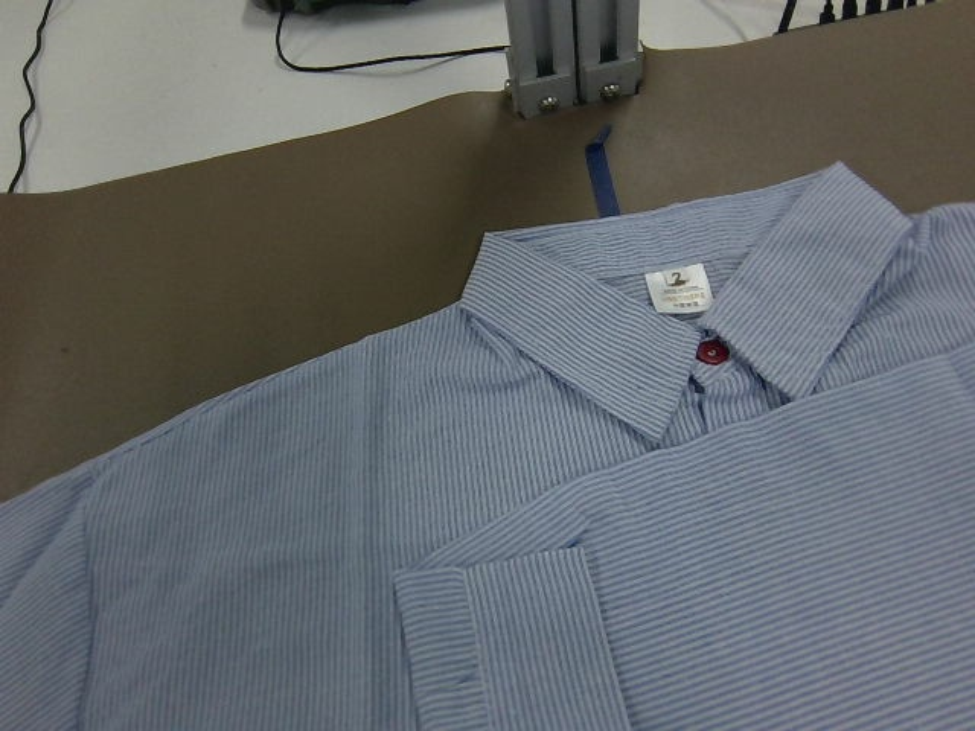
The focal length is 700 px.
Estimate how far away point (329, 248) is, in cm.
35.5
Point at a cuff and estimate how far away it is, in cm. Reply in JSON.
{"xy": [506, 638], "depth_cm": 24.5}
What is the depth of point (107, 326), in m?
0.353
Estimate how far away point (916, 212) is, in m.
0.312
